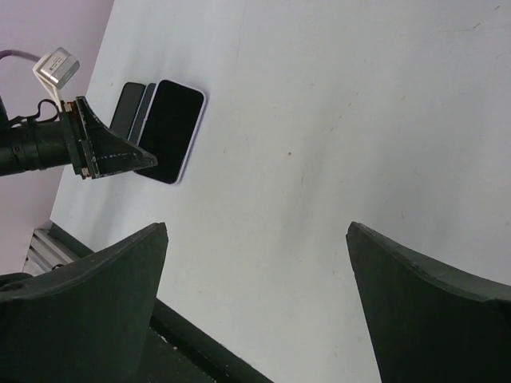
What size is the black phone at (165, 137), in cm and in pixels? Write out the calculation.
Real size ≈ 15.1 cm
Edge pixels: (152, 178), (183, 85)
Apparent size = sqrt((183 - 152)^2 + (178 - 85)^2) = 98 px
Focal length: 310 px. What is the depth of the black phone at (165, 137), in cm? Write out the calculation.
Distance from the camera = focal length * real size / apparent size = 310 * 15.1 / 98 = 47.8 cm
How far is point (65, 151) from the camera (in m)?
0.38
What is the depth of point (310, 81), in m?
0.37
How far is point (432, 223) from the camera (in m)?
0.28
